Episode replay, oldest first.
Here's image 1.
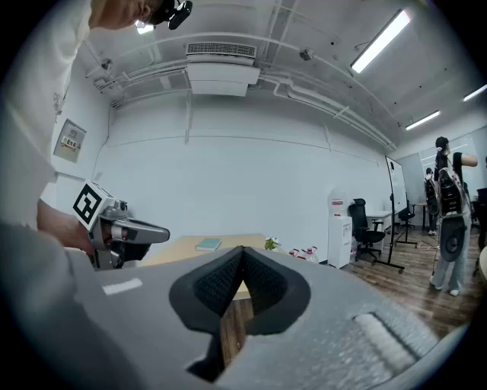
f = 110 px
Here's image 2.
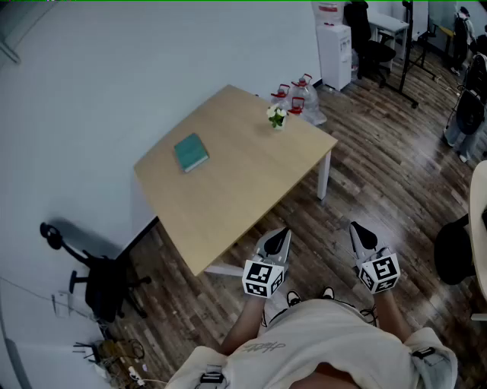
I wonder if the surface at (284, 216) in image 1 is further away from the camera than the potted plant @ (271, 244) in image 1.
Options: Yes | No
Yes
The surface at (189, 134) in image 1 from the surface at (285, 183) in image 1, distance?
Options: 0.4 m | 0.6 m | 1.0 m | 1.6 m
1.6 m
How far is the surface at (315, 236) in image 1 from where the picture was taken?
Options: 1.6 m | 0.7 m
1.6 m
